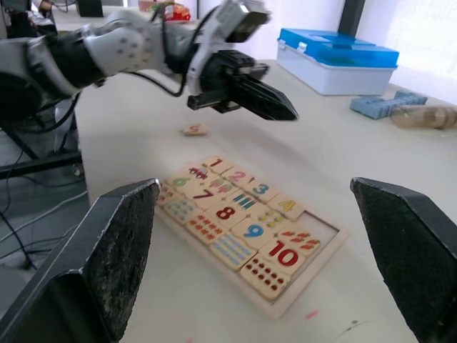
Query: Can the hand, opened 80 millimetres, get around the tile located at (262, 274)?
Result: yes
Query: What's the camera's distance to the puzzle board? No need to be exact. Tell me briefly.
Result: About 263 millimetres.
